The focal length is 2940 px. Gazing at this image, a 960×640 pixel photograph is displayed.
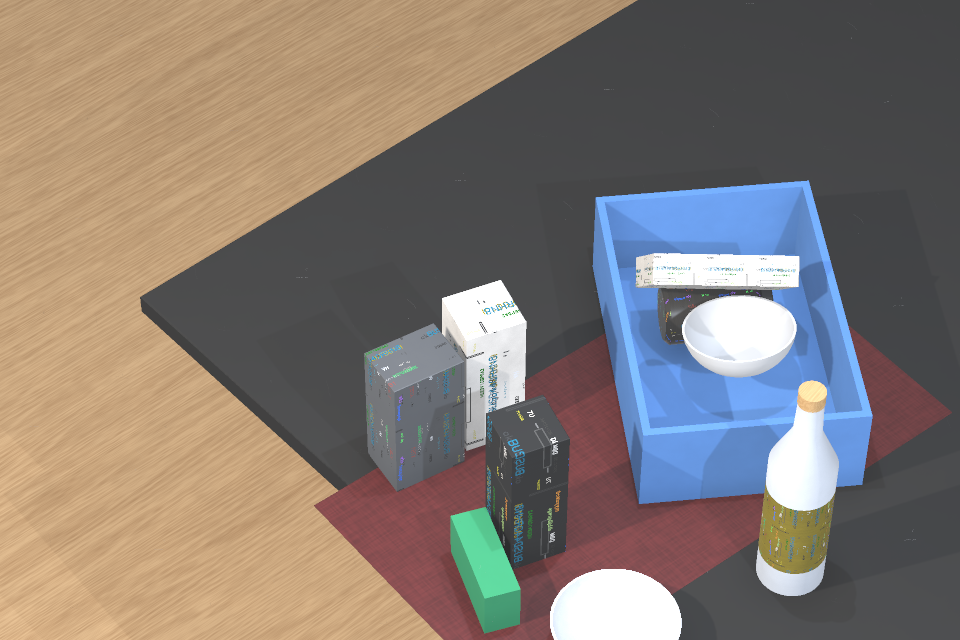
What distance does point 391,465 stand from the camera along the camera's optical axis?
3.351m

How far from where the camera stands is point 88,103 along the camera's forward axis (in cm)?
478.6

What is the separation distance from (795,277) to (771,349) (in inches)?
3.84

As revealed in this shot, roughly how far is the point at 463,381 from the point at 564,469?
0.174 meters

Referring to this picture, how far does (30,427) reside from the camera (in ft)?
14.142

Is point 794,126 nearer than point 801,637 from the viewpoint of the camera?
No

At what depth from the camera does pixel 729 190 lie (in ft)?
11.609

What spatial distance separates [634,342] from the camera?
11.573ft

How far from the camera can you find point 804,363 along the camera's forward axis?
3505 millimetres

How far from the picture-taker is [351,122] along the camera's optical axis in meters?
4.757

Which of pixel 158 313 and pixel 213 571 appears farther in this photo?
pixel 213 571

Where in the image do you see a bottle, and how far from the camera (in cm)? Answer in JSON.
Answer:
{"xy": [798, 500], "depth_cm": 314.9}

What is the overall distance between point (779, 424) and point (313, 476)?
1.127m

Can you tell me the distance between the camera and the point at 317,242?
364.5cm

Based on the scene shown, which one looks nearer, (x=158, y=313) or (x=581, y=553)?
(x=581, y=553)

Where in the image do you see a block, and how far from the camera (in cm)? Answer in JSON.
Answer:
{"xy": [485, 570], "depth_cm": 321.5}

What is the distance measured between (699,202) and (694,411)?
266 millimetres

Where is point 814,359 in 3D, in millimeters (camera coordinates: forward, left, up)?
(3509, -400, -47)

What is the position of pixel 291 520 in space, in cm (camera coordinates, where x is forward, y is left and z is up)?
(419.2, 26.9, -28.6)
